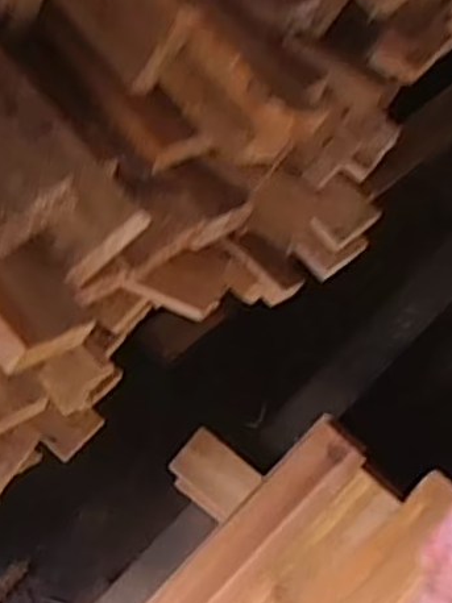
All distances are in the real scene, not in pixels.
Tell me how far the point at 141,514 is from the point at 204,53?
2.058 ft

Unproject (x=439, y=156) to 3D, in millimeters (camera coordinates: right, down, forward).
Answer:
(275, -187, 1126)

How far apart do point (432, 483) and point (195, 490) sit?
8.78 inches

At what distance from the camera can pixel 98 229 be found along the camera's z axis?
402 mm

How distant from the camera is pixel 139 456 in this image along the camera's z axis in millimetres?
948

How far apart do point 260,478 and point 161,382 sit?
21.3 centimetres

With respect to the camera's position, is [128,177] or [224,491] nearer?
[128,177]

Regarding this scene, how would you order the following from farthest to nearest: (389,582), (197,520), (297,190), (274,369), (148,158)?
(274,369)
(197,520)
(389,582)
(297,190)
(148,158)

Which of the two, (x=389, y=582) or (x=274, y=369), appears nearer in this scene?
(x=389, y=582)

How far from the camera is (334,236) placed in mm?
766

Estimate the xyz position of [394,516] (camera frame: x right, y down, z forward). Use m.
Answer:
(0.153, 0.198, 0.754)

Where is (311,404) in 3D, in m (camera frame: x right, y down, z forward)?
(0.089, 0.111, 0.873)

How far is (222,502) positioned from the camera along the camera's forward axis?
0.790 m

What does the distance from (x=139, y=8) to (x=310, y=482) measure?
1.558 feet

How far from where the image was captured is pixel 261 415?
963 mm

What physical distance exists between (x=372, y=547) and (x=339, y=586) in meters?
0.047

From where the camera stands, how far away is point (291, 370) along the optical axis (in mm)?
967

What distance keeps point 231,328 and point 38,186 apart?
67.3 centimetres

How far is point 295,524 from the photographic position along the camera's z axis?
0.742 m

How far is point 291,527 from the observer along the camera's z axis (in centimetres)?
74.1

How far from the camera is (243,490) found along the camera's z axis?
0.789 metres

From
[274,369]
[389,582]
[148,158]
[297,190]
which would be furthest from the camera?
[274,369]
